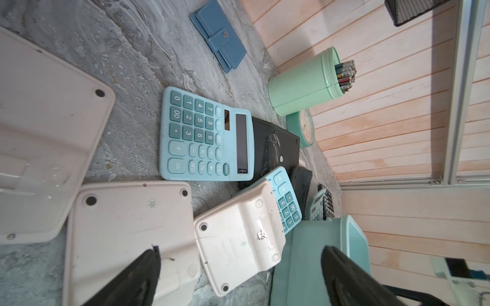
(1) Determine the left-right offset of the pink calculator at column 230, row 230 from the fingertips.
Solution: left 14 mm
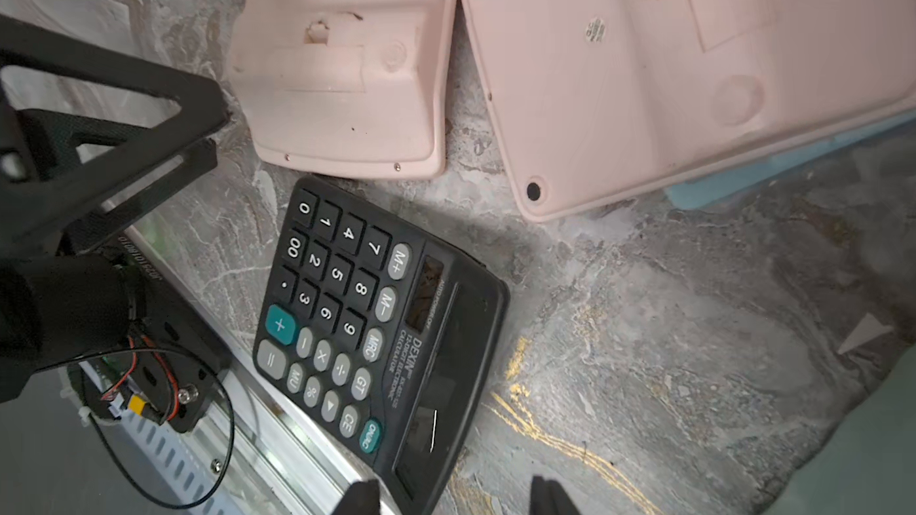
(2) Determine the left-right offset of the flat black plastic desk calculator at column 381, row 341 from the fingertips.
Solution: left 40 mm
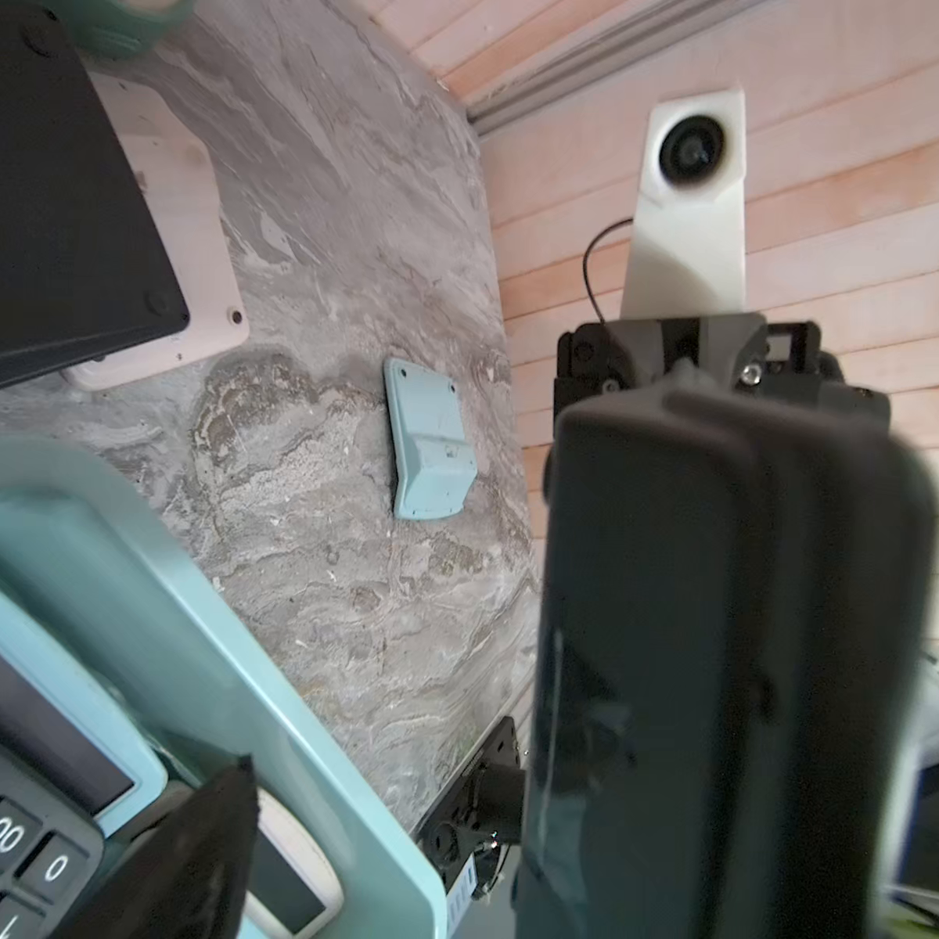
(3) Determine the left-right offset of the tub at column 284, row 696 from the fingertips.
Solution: left 63 mm
